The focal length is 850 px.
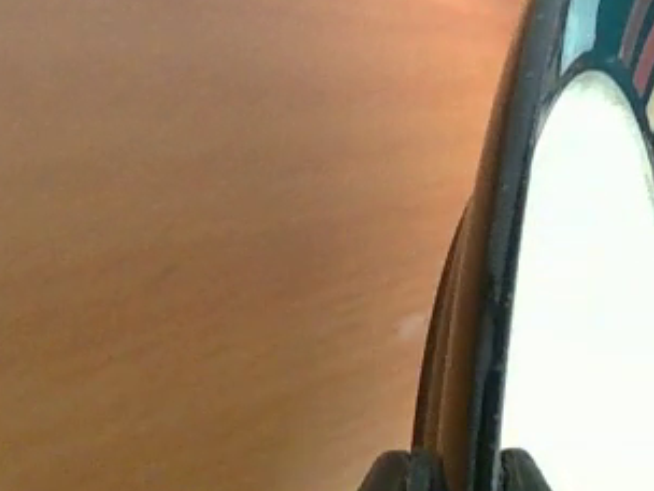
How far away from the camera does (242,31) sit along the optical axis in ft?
0.941

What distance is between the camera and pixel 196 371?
0.252m

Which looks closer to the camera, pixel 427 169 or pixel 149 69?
pixel 149 69

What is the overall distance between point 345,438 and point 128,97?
0.418 ft

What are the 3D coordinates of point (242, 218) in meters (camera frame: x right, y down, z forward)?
(-0.026, -0.009, 0.273)

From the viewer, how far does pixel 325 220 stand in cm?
29.5

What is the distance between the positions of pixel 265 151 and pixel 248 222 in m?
0.026

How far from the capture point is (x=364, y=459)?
0.285 meters

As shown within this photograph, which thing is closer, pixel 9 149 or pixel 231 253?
pixel 9 149

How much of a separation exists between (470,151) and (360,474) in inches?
5.63

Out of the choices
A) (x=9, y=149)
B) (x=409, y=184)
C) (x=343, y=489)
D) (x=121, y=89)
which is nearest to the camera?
(x=9, y=149)

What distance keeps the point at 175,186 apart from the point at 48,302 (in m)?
0.052

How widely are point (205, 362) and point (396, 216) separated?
9.8 centimetres

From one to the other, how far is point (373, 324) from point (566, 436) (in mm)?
136

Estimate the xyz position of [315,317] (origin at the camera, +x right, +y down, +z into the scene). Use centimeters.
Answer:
(-0.3, 2.4, 28.4)

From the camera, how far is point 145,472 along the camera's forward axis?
0.777ft

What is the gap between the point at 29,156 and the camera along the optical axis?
9.21 inches

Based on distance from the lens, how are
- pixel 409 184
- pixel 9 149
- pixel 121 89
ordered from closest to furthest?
pixel 9 149 → pixel 121 89 → pixel 409 184

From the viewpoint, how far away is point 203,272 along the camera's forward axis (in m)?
0.260

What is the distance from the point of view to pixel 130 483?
9.21 inches

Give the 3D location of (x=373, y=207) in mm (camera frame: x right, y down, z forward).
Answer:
(17, -14, 310)

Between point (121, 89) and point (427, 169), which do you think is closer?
point (121, 89)

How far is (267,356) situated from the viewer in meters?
0.269
